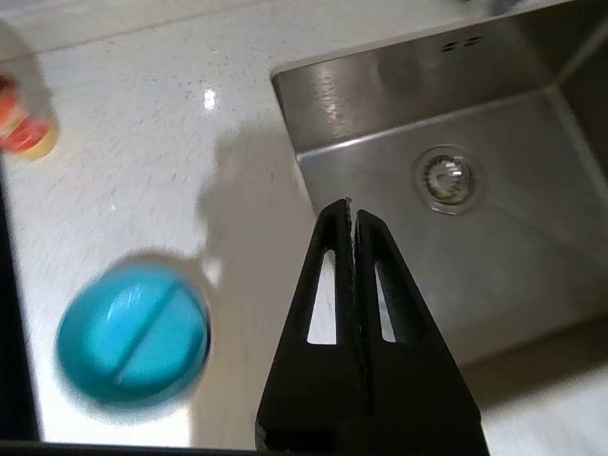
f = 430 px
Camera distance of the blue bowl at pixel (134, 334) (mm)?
389 millimeters.
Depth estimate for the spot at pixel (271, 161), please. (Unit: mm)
458 millimeters.
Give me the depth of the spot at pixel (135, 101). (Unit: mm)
475 millimeters.
